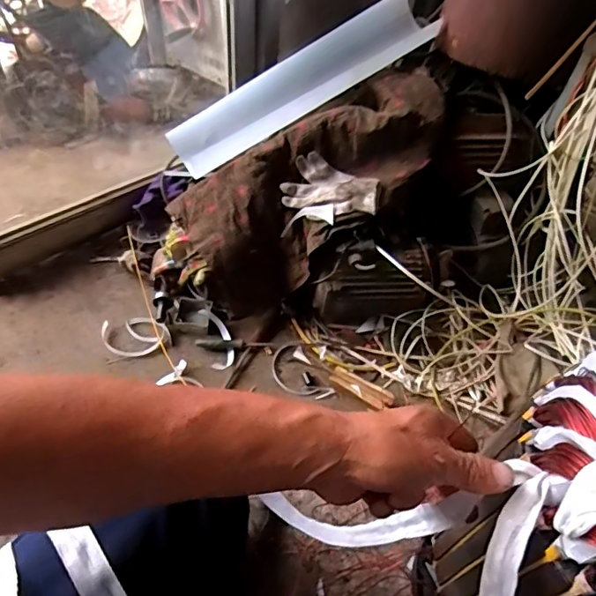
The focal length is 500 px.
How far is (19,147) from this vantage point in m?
1.405

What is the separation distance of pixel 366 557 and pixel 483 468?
58.3 cm

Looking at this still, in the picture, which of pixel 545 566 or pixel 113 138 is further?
pixel 113 138

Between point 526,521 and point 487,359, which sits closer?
point 526,521

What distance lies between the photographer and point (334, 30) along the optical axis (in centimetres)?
109.1

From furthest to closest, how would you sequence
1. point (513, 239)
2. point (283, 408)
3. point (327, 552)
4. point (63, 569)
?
point (513, 239)
point (327, 552)
point (63, 569)
point (283, 408)

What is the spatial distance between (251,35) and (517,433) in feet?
3.625

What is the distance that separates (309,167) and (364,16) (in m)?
0.377

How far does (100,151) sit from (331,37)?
0.751m

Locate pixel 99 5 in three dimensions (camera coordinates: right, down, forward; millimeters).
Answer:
(-638, -937, 1606)

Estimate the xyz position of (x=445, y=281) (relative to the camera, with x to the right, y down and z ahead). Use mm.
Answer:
(317, -35, 1076)

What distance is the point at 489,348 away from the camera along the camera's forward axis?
1076 millimetres

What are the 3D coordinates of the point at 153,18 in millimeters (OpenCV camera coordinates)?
(-414, -802, 1440)

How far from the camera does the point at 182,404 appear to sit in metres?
0.298

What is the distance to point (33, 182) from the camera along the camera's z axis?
137.7 cm

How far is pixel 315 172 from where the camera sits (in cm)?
102.1

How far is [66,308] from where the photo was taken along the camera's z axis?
3.613 ft

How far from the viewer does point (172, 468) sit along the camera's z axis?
292 mm

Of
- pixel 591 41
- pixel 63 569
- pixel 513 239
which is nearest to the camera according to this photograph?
pixel 63 569

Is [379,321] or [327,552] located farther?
[379,321]

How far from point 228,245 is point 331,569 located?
59.1 centimetres

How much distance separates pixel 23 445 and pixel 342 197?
2.674 feet

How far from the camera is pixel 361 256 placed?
100.3 cm
